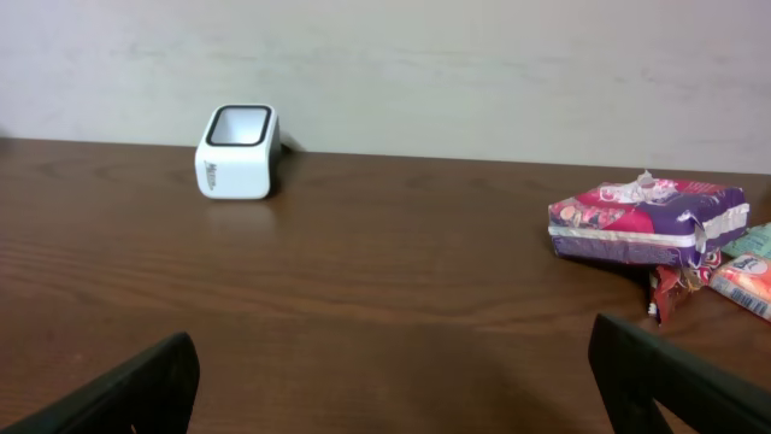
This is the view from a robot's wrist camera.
Operator: Current distance from fingertips to the mint-green packet located at 753,242?
Robot: Close to 0.436 meters.
